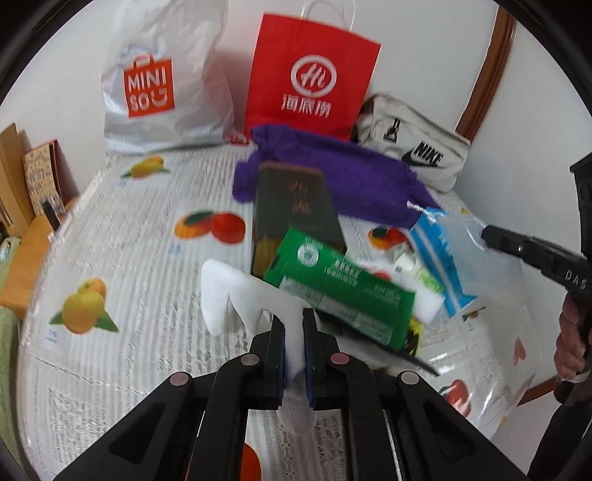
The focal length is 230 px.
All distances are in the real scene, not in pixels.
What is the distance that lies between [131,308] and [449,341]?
1.158ft

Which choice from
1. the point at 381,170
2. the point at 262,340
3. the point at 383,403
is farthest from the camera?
the point at 381,170

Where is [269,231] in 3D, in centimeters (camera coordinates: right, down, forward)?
(-1.9, -2.1, 18.0)

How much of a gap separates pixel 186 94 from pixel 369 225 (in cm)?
34.0

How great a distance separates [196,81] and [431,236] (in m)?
0.412

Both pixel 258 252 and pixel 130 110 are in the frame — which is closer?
pixel 258 252

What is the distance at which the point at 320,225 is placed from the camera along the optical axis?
19.6cm

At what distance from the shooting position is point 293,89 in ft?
1.124

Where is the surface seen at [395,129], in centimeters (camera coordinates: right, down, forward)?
(23.6, -29.3, 42.3)

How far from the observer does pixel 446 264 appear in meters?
0.257

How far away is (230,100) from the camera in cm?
33.8

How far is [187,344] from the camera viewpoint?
6.47 inches

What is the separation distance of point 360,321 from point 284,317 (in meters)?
0.082

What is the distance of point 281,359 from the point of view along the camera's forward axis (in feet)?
0.269

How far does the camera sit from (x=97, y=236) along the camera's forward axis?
7.85 inches

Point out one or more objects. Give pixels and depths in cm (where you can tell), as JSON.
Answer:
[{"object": "white glove", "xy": [237, 296], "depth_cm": 12.3}, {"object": "table", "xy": [111, 370]}]

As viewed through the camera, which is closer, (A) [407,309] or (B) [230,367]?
(B) [230,367]

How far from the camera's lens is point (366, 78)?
32.7 cm
